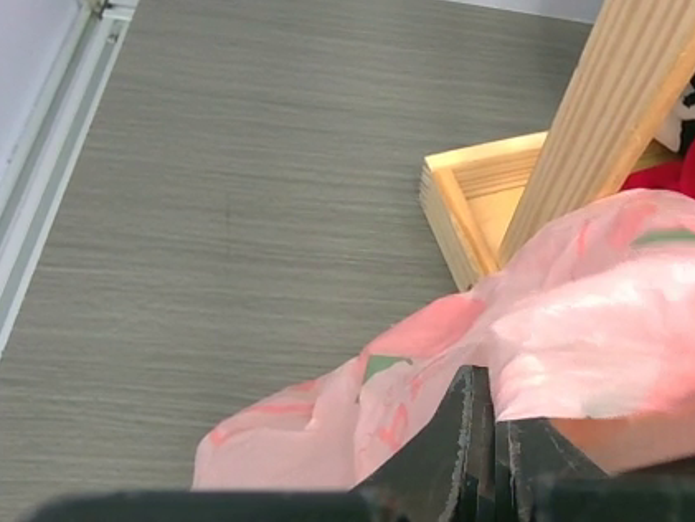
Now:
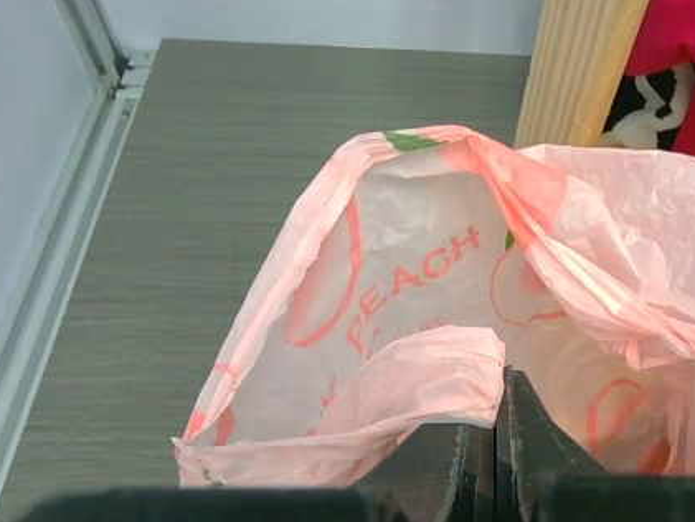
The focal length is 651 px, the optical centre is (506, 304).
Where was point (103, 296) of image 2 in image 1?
[82, 242]
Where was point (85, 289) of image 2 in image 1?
[63, 233]
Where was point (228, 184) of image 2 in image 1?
[223, 129]
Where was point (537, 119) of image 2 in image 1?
[581, 112]
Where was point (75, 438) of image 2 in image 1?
[48, 396]
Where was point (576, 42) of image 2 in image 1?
[643, 43]
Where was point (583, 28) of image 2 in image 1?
[653, 30]
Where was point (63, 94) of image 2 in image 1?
[43, 8]
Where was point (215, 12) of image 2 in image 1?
out of view
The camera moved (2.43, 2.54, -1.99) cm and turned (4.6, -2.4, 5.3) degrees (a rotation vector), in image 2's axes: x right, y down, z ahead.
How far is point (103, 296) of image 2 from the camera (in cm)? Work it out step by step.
Match in image 1: (82, 242)
Lens distortion: small
With the camera's turn undone = (82, 242) rotated by (-4.6, 2.4, -5.3) degrees = (119, 332)
Disparity in y = 332 - 296 = 36 px
Pixels from centre = 332 - 304 = 28 px
Depth = (focal length * move down - pixels from centre * move ahead) / disparity = (651 * 2.54 - 28 * (-1.99)) / 36 = (1653.54 - (-55.72)) / 36 = 1709.26 / 36 = 47.5 cm
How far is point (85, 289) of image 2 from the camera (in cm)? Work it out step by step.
Match in image 1: (63, 233)
Lens distortion: too large to triangulate
Estimated depth ~ 47.4 cm
